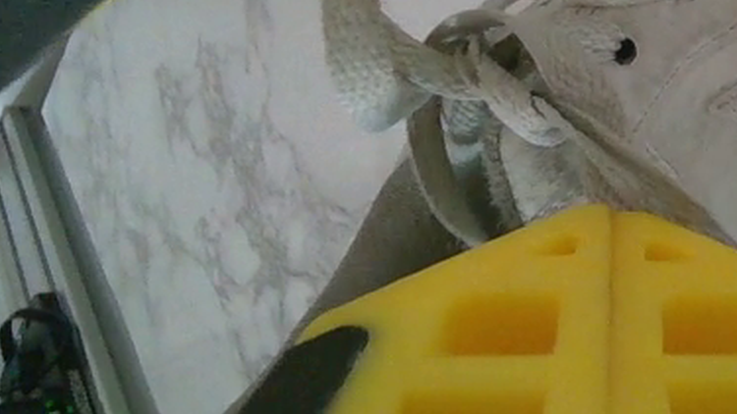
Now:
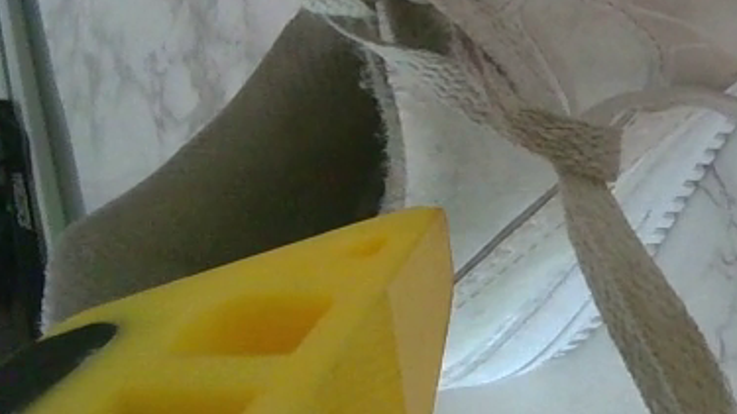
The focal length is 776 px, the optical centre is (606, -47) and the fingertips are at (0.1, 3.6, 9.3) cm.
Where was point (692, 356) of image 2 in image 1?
out of view
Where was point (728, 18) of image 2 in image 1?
out of view
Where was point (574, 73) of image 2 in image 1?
[710, 186]
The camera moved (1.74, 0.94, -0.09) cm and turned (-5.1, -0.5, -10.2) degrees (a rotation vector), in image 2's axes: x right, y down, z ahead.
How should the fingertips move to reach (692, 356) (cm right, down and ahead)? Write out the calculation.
Same point in image 1: out of view, so can't triangulate
Estimated depth ≈ 9.7 cm
Right of the camera = (x − centre x) × depth ÷ focal length = (692 − 606) × 9.7 ÷ 776 = 1.1 cm
Down from the camera = (y − centre y) × depth ÷ focal length = (356 − (-47)) × 9.7 ÷ 776 = 5.0 cm
Offset = (right, down, depth) − fingertips = (1.1, 5.0, 9.7) − (0.1, 3.6, 9.3) = (1.0, 1.4, 0.4) cm
Is that point where the fingertips would close? maybe
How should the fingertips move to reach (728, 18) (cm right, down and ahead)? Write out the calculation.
Same point in image 1: out of view, so can't triangulate
Estimated depth ≈ 13.5 cm
Right of the camera = (x − centre x) × depth ÷ focal length = (728 − 606) × 13.5 ÷ 776 = 2.1 cm
Down from the camera = (y − centre y) × depth ÷ focal length = (18 − (-47)) × 13.5 ÷ 776 = 1.1 cm
Offset = (right, down, depth) − fingertips = (2.1, 1.1, 13.5) − (0.1, 3.6, 9.3) = (2.0, -2.5, 4.2) cm
Is that point where the fingertips would close? no
